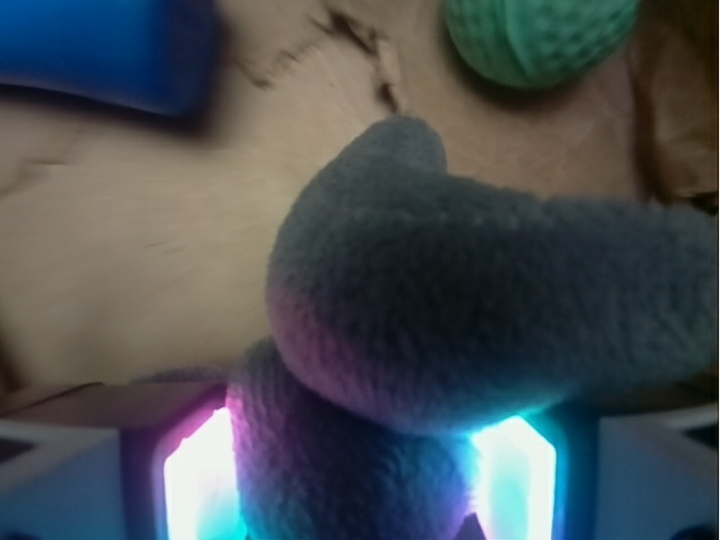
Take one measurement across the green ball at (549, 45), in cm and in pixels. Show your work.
Physical size ≈ 3.2 cm
Endpoints: (455, 45), (619, 45)
Apparent size = 619 - 455 = 164 px
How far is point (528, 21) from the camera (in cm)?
6.2
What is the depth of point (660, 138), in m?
0.084
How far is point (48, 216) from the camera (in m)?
0.079
